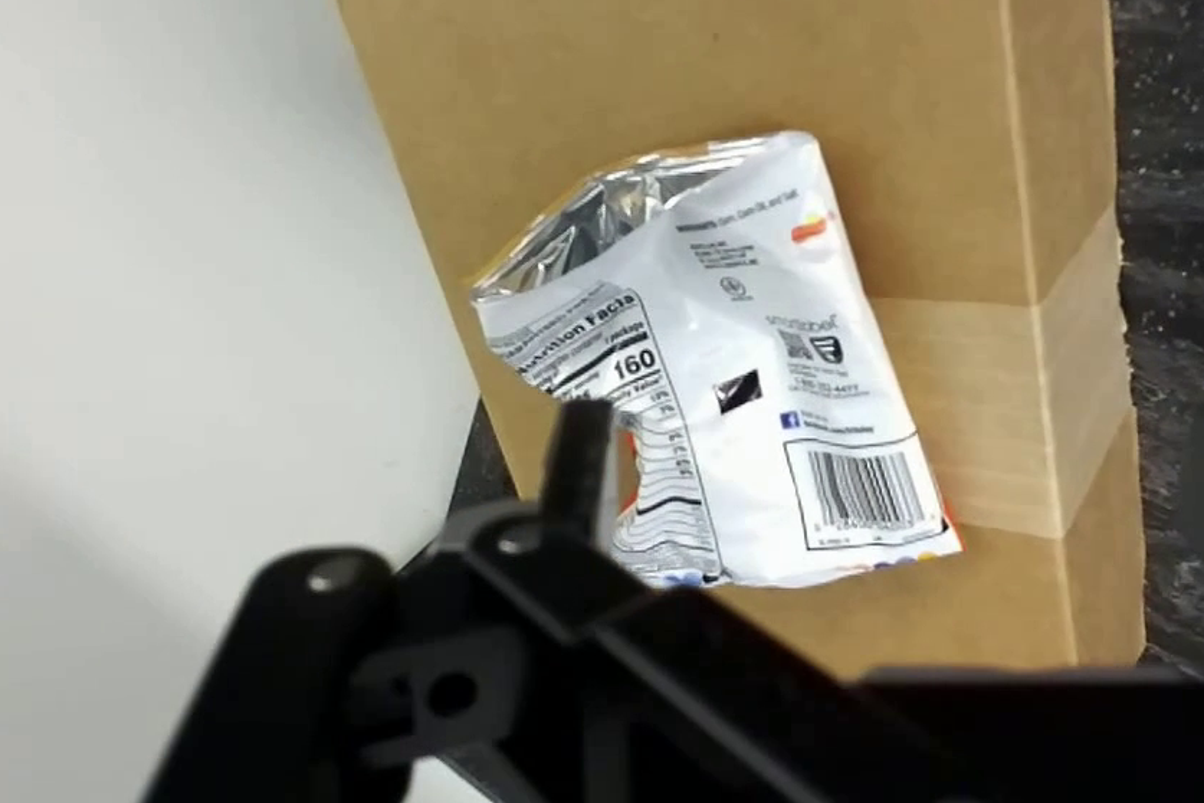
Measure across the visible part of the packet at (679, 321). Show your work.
True size ≈ 13.6 cm
Edges: (624, 164), (773, 584)
Size in pixels = √((773 − 624)² + (584 − 164)²) = 446 px
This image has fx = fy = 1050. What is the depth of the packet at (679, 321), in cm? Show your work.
Distance = focal length × true size / size in pixels = 1050 × 13.6 / 446 = 32.0 cm
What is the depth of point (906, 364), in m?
0.295
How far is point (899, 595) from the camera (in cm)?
34.3
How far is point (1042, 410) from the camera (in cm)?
28.2
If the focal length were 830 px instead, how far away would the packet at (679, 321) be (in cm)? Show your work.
Distance = focal length × true size / size in pixels = 830 × 13.6 / 446 = 25.3 cm
